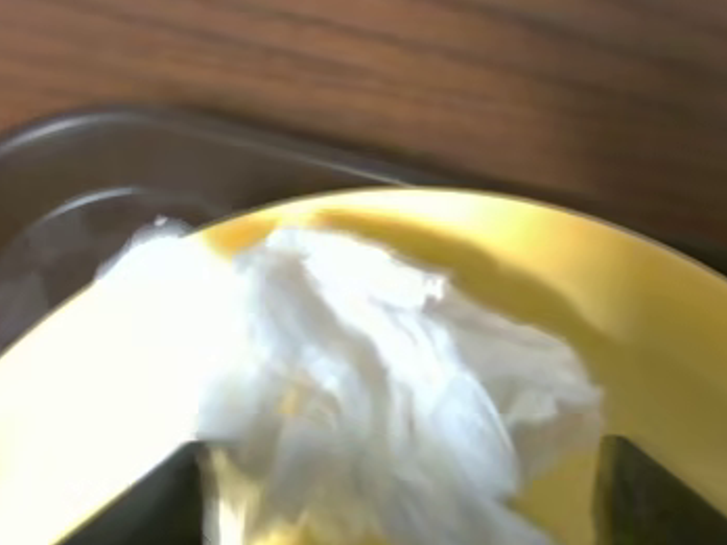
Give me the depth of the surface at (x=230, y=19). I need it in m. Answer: 0.173
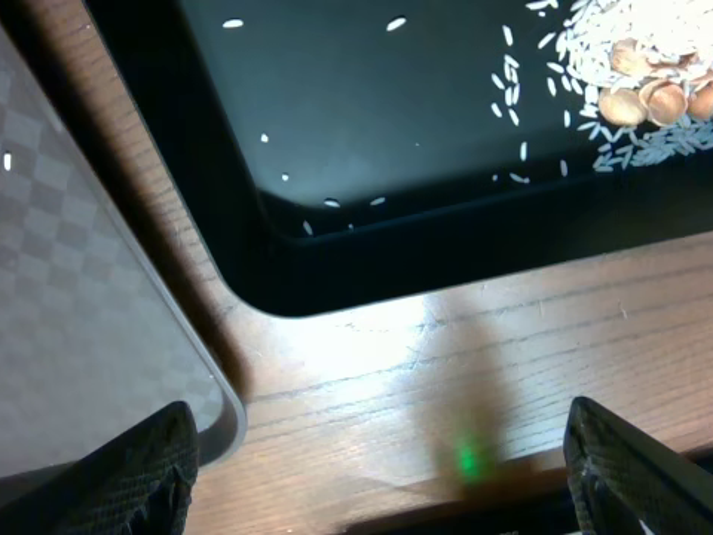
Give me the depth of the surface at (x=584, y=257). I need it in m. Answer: 0.159
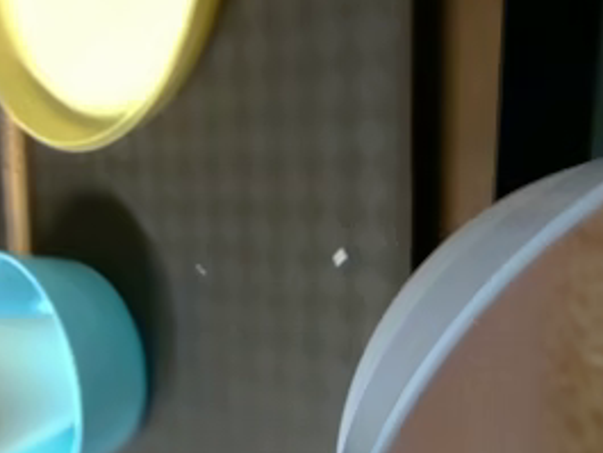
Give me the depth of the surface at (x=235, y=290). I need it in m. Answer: 0.310
